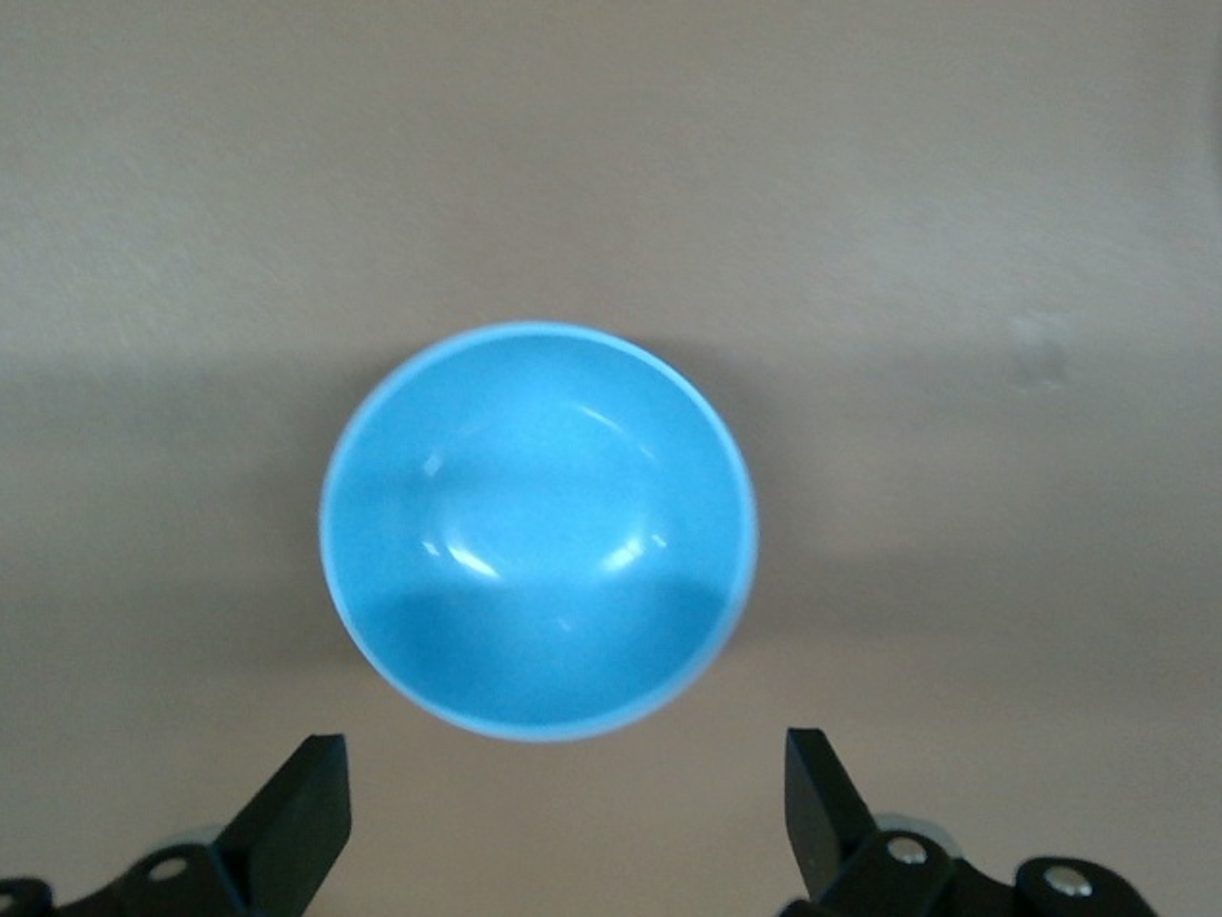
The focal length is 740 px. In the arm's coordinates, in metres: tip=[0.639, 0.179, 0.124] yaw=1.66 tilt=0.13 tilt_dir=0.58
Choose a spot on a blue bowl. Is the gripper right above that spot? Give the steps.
Blue bowl: at (537, 526)
Spot straight below the gripper: (570, 573)
Gap right in the picture ≈ -0.011 m
Gap up in the picture ≈ 0.018 m
Picture right, in the arm's axes = (cos(yaw), sin(yaw)) = (cos(1.66), sin(1.66)) = (-0.089, 0.996)
Picture up, in the arm's axes = (-sin(yaw), cos(yaw)) = (-0.996, -0.089)
Move = gap right × picture right + gap up × picture up = -0.011 × (-0.089, 0.996) + 0.018 × (-0.996, -0.089) = (-0.017, -0.013) m
Goal = tip + move = (0.639, 0.179) + (-0.017, -0.013) = (0.622, 0.166) m
Length of the move = √((-0.017)² + (-0.013)²) = 0.021 m
Lined up (within 0.02 m)? 0.021 ≥ 0.02, so no
